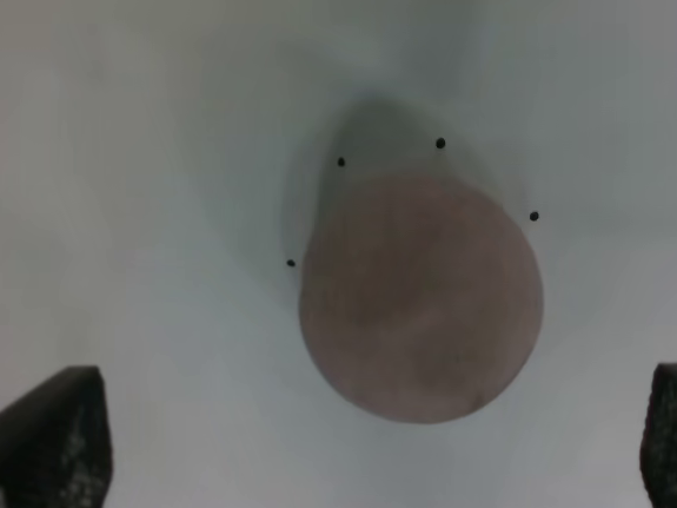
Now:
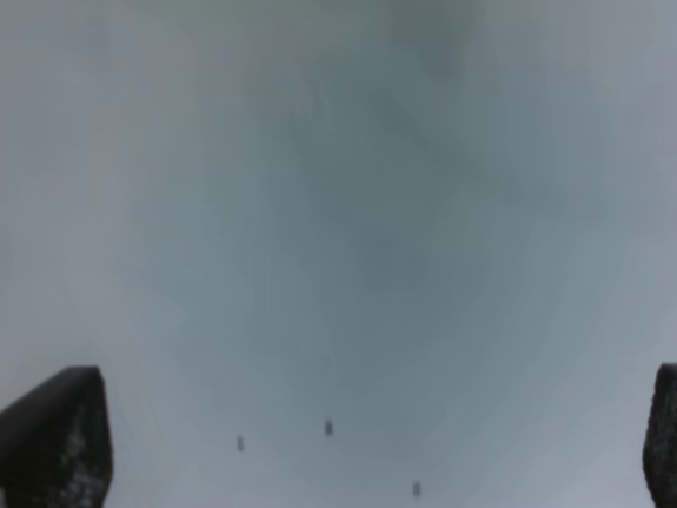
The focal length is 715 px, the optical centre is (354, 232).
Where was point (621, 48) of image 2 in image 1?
out of view
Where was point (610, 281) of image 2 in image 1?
out of view
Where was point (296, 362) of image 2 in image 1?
[375, 53]
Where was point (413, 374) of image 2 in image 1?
[512, 65]
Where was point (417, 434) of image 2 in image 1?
[512, 138]
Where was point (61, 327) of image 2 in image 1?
[102, 10]
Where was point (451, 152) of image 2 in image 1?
out of view
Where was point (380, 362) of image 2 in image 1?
[474, 51]
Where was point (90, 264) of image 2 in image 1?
out of view
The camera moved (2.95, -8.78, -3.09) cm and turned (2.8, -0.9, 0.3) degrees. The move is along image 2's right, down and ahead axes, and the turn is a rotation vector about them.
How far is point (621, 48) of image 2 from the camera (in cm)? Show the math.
In image 1: out of view, so can't triangulate
Depth by eye ≈ 22.6 cm
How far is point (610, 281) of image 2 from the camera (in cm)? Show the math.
In image 1: out of view, so can't triangulate
Depth by eye ≈ 23.7 cm
